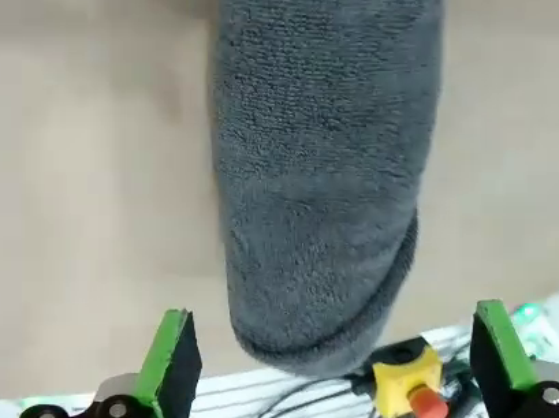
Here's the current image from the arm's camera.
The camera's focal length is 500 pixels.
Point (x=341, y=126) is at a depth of 15.9 centimeters.
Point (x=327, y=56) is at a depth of 14.6 centimeters.
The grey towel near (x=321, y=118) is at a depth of 15.7 centimeters.
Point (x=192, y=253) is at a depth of 25.2 centimeters.
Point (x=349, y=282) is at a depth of 19.2 centimeters.
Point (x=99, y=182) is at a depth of 21.8 centimeters.
